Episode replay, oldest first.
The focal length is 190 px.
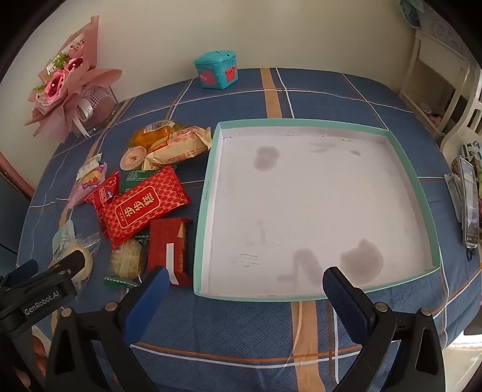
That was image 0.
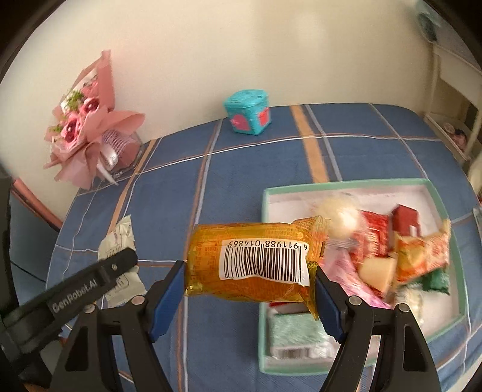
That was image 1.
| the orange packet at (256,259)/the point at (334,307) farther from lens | The orange packet at (256,259) |
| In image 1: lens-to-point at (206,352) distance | 0.177 m |
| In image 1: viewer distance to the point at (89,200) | 0.445 m |
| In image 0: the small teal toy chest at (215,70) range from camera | 0.306 m |
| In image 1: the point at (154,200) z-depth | 0.344 m |
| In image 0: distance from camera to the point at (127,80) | 0.375 m |
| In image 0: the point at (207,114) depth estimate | 0.305 m |
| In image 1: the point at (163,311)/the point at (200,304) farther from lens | The point at (200,304) |
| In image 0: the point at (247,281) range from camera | 0.177 m |
